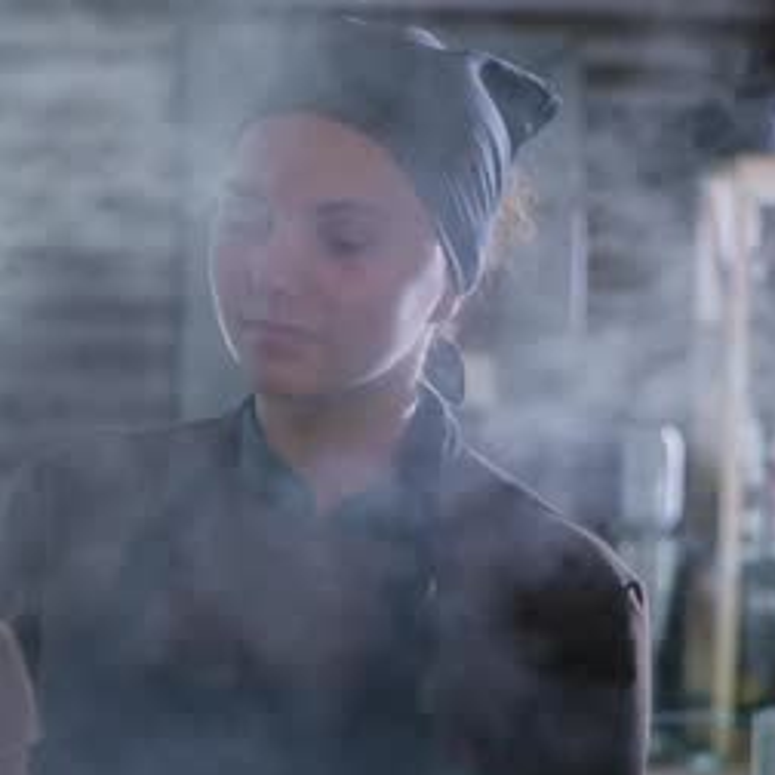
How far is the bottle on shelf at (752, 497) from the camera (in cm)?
409.8
